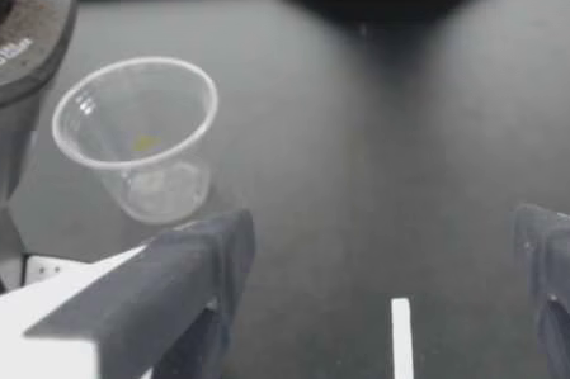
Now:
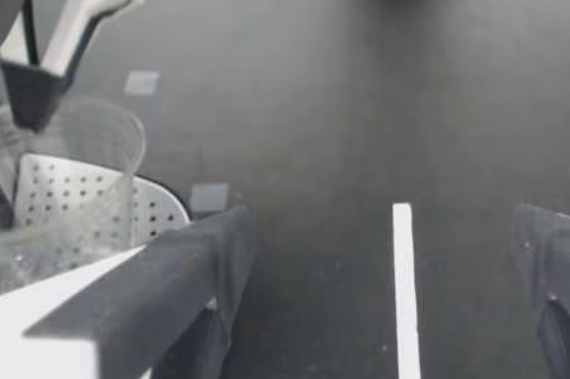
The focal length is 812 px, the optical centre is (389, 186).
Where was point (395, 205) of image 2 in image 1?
[393, 301]
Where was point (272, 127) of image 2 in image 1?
[274, 222]
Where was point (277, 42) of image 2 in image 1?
[279, 136]
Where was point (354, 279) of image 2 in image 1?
[354, 375]
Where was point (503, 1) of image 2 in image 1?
[497, 94]
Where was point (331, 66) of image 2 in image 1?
[332, 160]
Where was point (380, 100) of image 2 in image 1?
[378, 194]
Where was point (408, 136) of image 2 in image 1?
[406, 229]
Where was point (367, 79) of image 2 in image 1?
[366, 172]
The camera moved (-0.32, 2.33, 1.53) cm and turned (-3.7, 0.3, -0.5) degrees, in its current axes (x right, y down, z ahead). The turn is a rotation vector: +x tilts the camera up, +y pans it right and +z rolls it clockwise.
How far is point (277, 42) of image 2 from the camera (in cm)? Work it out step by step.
In image 1: (279, 136)
Lens distortion: small
With the camera's turn undone = (279, 136) rotated by (3.7, -0.3, 0.5) degrees = (275, 82)
Shift in y = 82 - 42 = 40 px
Pixels from centre = 82 - 186 = -104 px
Depth = (focal length * move down - pixels from centre * move ahead) / shift = (812 * 2.33 - (-104) * 1.53) / 40 = (1891.96 - (-159.12)) / 40 = 2051.08 / 40 = 51.3 cm
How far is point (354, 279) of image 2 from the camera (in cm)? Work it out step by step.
In image 1: (354, 375)
Lens distortion: small
With the camera's turn undone = (354, 375) rotated by (3.7, -0.3, 0.5) degrees = (349, 320)
Shift in y = 320 - 279 = 41 px
Pixels from centre = 320 - 186 = 134 px
Depth = (focal length * move down - pixels from centre * move ahead) / shift = (812 * 2.33 - 134 * 1.53) / 41 = (1891.96 - 205.02) / 41 = 1686.94 / 41 = 41.1 cm
